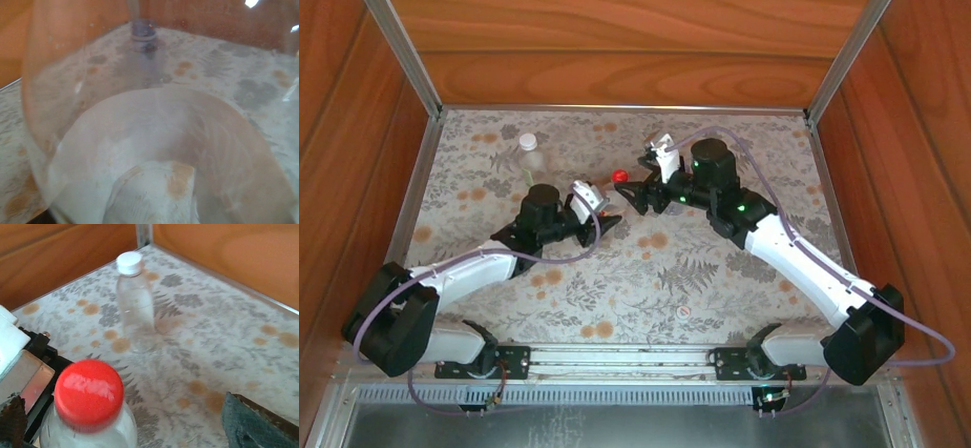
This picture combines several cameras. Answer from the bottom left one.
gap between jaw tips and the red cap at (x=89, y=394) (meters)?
Approx. 0.015 m.

